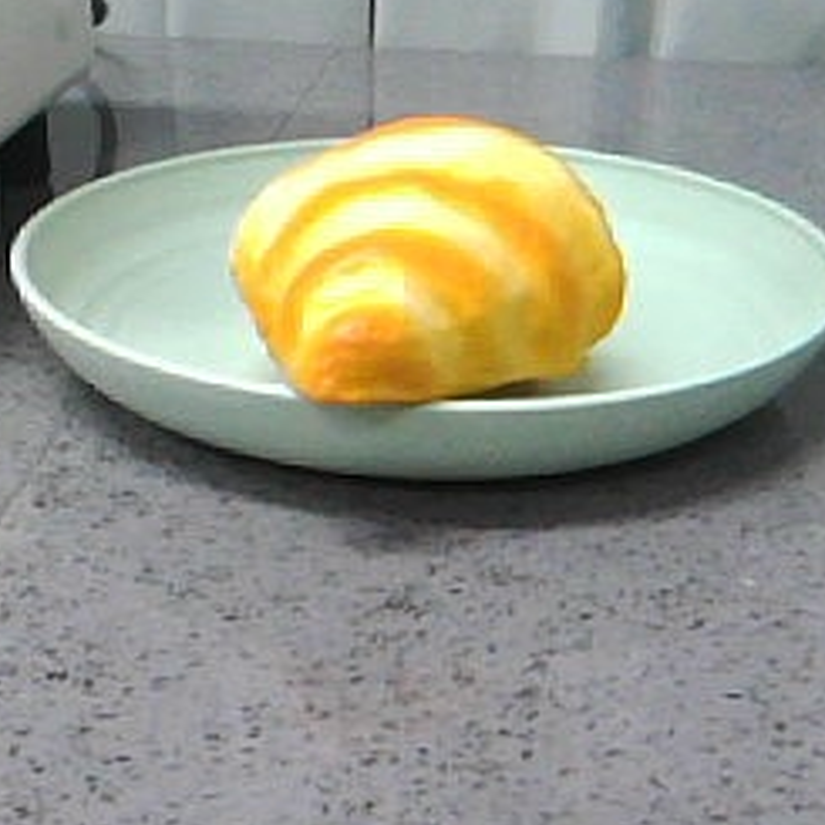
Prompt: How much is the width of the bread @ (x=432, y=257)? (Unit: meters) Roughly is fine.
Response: around 0.08 meters

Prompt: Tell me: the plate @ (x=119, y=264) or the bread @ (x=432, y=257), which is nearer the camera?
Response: the bread

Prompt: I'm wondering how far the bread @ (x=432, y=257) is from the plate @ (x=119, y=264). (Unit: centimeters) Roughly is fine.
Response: around 13 centimeters

